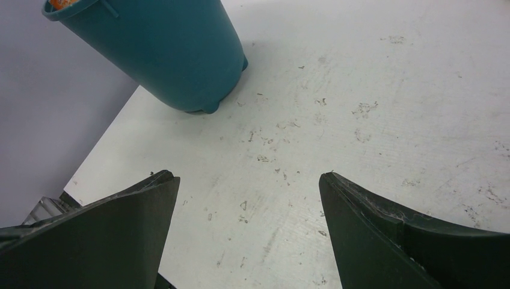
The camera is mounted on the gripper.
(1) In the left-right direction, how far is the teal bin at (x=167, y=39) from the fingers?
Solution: Probably 119 millimetres to the left.
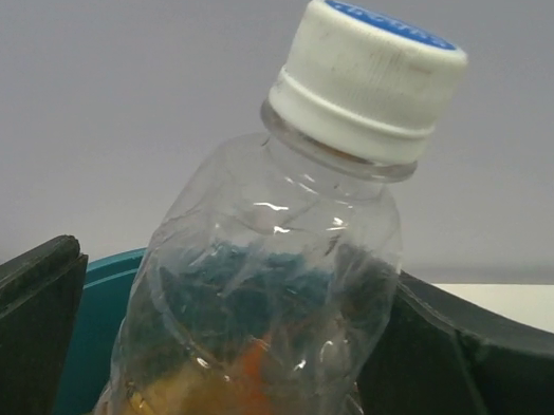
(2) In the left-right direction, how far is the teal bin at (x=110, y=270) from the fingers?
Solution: Probably 54 millimetres to the left.
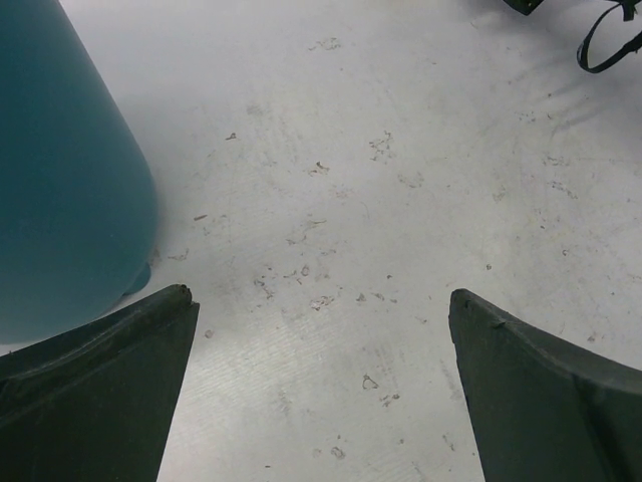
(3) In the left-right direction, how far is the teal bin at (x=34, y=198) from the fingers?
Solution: Probably 145 millimetres to the left.
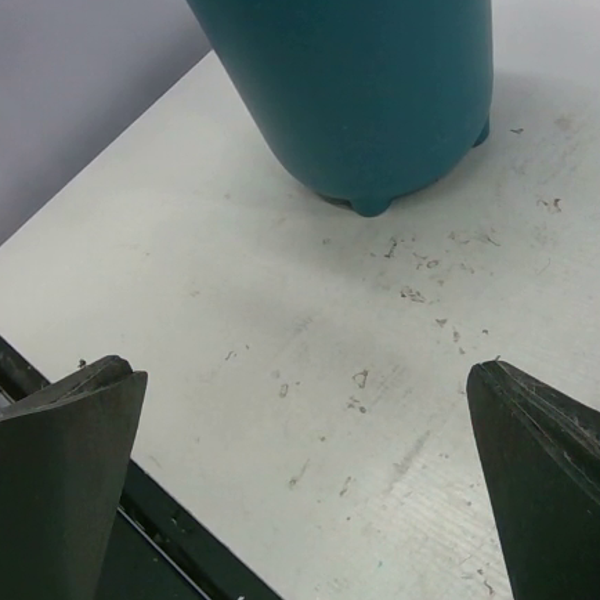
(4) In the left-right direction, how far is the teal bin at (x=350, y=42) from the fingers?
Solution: Probably 26 millimetres to the right.
